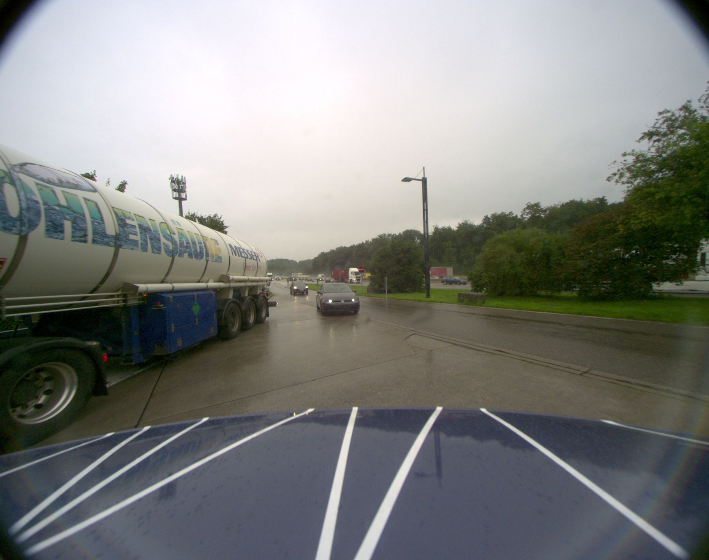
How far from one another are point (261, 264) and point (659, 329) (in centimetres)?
1282

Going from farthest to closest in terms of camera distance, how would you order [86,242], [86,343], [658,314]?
[658,314], [86,343], [86,242]

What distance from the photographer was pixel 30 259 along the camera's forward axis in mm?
2714

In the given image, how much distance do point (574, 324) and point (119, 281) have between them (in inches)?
441

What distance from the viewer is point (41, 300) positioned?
9.83 feet

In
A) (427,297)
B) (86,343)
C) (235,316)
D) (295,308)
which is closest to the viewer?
(86,343)

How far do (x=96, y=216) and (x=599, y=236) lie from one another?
17.4 meters

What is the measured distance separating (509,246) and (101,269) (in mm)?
19243

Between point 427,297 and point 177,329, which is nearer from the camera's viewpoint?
point 177,329

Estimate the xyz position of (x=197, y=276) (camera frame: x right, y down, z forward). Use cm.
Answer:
(-371, -15, 582)

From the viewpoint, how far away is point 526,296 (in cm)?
1485

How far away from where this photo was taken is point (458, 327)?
7996 millimetres

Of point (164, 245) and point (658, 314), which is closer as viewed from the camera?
point (164, 245)

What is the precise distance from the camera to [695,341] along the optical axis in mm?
5623

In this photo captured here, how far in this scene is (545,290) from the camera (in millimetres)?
13830

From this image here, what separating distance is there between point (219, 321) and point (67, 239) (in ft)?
12.1

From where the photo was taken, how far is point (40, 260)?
9.21 feet

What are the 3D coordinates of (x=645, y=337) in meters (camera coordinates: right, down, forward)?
(7.09, 1.32, 6.10)

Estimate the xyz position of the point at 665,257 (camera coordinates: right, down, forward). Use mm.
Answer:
(12305, -1019, 9904)

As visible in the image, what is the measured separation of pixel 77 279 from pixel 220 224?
25414 mm

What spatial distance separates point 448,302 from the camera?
14.7 meters

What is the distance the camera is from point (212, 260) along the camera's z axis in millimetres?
6382

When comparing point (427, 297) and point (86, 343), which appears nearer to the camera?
point (86, 343)
